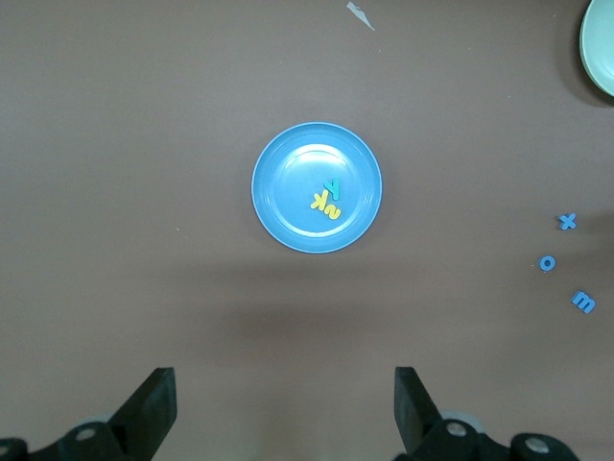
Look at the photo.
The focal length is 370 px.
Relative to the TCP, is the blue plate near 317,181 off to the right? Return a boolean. True
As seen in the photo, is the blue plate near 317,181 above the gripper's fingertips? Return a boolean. True
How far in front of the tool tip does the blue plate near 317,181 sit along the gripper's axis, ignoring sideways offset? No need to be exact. 17 inches
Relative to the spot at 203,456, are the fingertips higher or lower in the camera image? Higher
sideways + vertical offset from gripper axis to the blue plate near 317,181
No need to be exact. 1 inch to the right; 4 inches up
